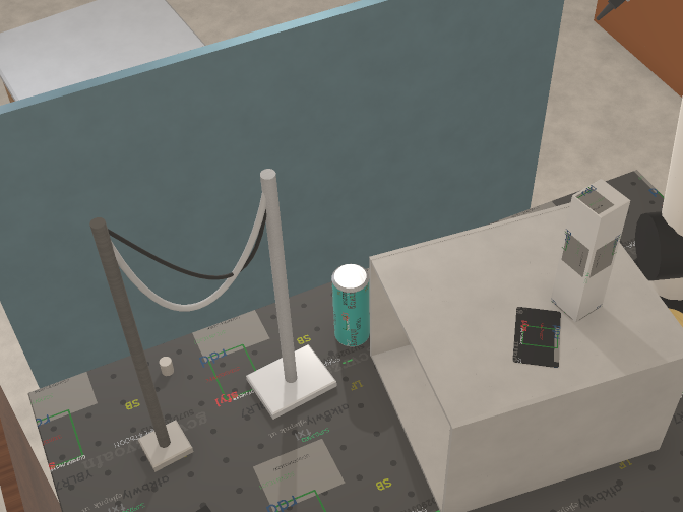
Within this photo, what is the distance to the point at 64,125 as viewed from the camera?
1.463m

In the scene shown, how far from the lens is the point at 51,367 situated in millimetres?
1815

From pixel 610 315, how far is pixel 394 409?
33.9 cm

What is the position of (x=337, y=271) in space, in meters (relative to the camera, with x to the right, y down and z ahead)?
(-0.005, 0.022, 1.371)

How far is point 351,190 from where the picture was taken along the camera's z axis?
6.037 ft

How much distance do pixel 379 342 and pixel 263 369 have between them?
173 millimetres

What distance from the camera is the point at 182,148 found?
159.3 cm

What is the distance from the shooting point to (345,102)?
5.510ft

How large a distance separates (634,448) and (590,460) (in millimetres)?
67

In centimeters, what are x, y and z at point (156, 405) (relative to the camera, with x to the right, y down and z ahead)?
(-24.0, 19.4, 125.0)

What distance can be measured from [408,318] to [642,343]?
0.925 ft

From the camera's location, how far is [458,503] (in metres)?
1.240

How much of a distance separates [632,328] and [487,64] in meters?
0.731

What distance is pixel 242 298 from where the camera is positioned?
1.917 meters

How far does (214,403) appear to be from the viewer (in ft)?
4.549

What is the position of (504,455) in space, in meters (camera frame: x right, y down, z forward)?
(0.198, 0.243, 1.186)

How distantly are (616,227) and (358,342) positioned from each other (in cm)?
47.3

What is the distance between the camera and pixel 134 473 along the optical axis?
1313mm
